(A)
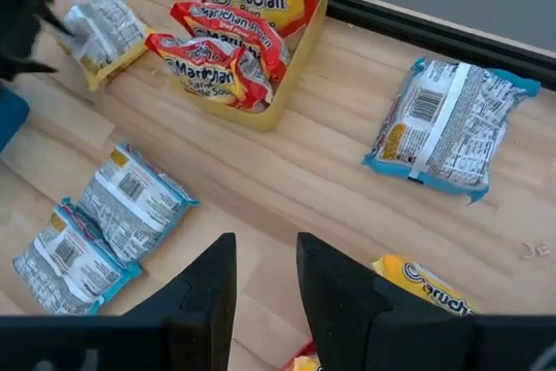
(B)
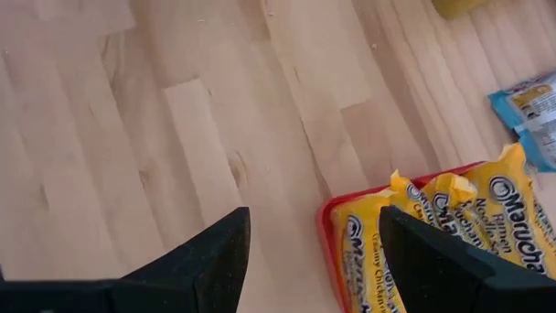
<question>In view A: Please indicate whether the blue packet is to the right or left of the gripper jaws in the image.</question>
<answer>left</answer>
